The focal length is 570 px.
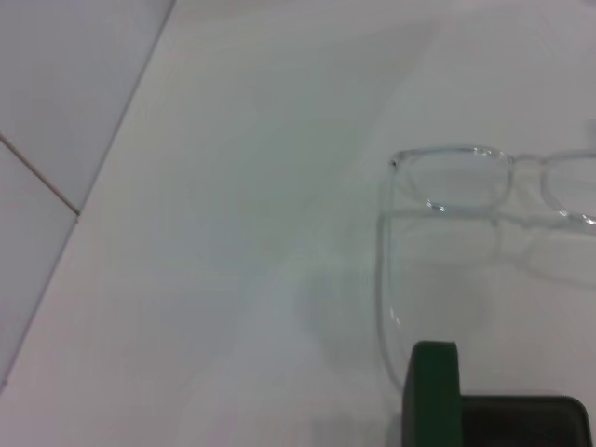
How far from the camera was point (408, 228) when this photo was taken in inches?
13.82

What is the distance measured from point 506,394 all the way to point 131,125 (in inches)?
15.19

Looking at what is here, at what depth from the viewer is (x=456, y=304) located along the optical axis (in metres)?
0.31

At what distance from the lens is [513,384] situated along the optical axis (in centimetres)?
27.7

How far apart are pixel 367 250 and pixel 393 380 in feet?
0.28

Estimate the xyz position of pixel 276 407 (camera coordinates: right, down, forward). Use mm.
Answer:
(-8, 99, 311)

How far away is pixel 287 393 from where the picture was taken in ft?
1.03

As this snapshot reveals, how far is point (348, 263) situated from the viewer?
1.149 feet

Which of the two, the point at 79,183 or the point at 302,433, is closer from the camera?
the point at 302,433

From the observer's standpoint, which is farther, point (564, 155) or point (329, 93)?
point (329, 93)

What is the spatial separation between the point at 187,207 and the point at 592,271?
0.27 meters

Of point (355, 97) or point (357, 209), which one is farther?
point (355, 97)

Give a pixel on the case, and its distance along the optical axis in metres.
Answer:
[432, 396], 0.210 metres

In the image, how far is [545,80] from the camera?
0.39m

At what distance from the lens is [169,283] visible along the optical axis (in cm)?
38.9

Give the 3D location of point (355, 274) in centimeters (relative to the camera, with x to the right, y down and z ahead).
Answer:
(3.9, 2.9, 34.4)

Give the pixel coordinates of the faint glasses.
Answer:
(467, 187)

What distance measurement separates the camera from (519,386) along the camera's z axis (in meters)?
0.28

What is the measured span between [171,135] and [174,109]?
3.4cm
